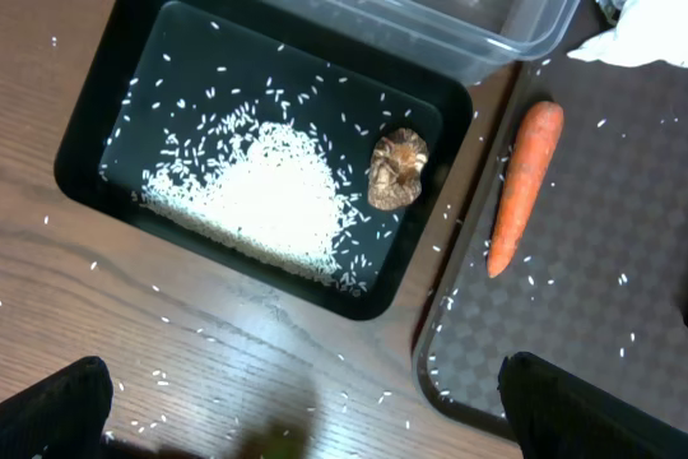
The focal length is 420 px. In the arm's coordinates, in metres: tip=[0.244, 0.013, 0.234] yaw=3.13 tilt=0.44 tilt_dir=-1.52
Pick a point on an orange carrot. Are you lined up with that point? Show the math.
Orange carrot: pixel (542, 125)
Where the gripper would land: (313, 265)
Offset right in the image: about 0.168 m
Offset up in the image: about 0.107 m
Image right, in the arm's axes = (cos(yaw), sin(yaw)) = (cos(3.13), sin(3.13)) = (-1.000, 0.012)
Image up, in the arm's axes = (-sin(yaw), cos(yaw)) = (-0.012, -1.000)
Move = offset right * image right + offset up * image up = 0.168 * (-1.000, 0.012) + 0.107 * (-0.012, -1.000) = (-0.169, -0.105) m
Target = tip + move = (0.244, 0.013) + (-0.169, -0.105) = (0.075, -0.092) m
Length of the move = sqrt((-0.169)^2 + (-0.105)^2) = 0.199 m
Lined up (within 0.02 m)? 0.199 >= 0.02, so no
